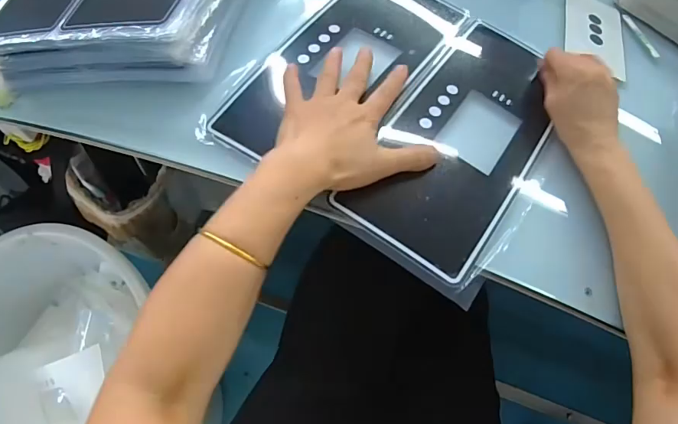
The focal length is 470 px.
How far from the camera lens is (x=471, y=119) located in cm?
42.8

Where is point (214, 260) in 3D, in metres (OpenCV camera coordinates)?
(-0.082, 0.031, 0.302)

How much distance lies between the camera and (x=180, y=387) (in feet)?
0.89

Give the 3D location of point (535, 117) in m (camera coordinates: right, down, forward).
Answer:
(0.190, -0.101, 0.431)

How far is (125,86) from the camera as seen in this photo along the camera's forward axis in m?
0.44

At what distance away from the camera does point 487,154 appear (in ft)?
1.34

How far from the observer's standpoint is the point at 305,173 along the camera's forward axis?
0.34 metres

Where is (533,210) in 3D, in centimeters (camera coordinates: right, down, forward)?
(16.8, -0.8, 38.8)

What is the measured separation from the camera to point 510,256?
37.3cm

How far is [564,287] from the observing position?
36.3cm

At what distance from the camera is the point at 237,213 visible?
0.33 m

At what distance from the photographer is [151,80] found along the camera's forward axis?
43.1 cm
